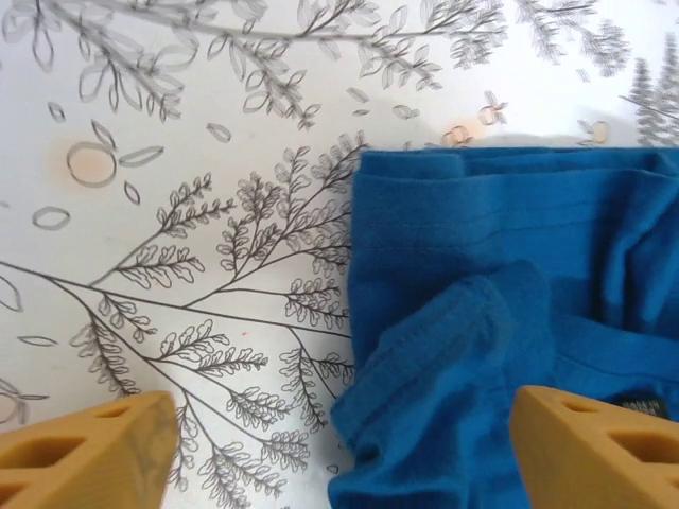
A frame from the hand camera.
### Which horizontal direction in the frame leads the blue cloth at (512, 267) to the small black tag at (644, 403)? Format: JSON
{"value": "right"}

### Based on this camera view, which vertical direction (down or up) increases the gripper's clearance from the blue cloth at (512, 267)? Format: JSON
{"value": "down"}

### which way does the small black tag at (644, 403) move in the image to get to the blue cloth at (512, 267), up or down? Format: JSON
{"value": "up"}

